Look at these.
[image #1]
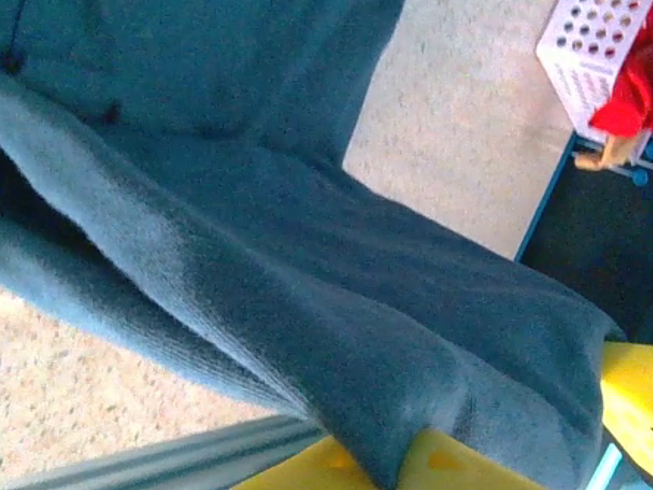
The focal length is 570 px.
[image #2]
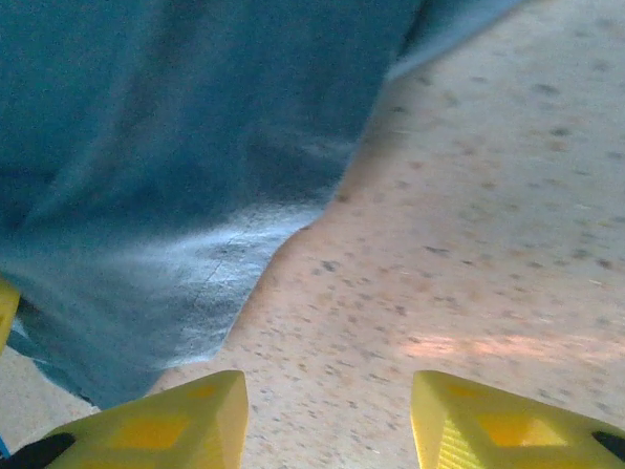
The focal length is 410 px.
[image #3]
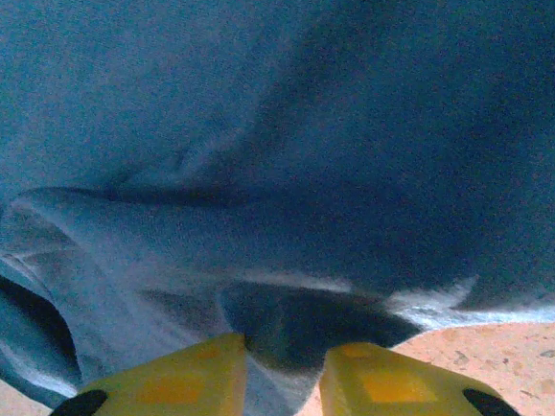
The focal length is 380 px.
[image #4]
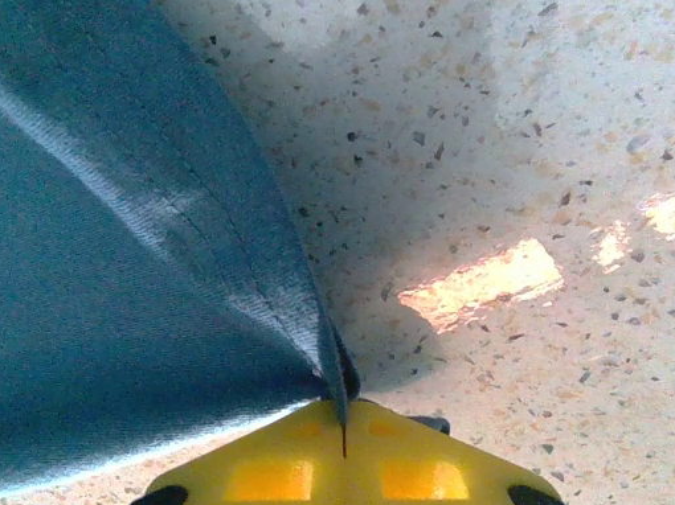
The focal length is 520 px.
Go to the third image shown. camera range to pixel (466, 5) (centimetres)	7.0
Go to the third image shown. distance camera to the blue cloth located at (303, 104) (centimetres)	8.9
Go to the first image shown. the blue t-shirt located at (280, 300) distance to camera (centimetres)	10.1
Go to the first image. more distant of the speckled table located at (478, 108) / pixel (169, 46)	speckled table located at (478, 108)
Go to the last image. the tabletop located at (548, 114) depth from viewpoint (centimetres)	10.3
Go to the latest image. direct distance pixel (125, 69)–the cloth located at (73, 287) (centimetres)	5.9
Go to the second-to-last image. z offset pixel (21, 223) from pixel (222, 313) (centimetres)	2.5
